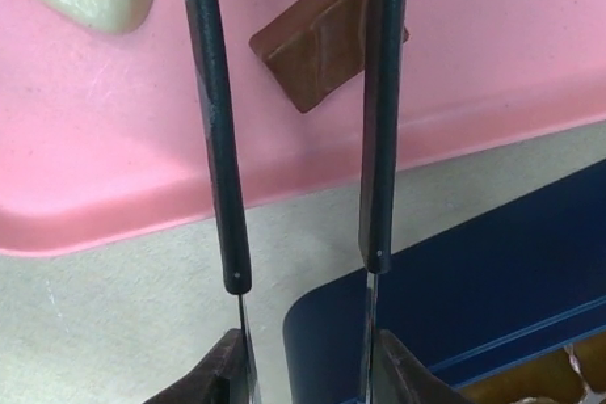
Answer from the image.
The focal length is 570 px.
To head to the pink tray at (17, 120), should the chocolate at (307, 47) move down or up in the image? down
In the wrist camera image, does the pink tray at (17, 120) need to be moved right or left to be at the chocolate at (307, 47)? right
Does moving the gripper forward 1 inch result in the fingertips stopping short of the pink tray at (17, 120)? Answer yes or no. yes
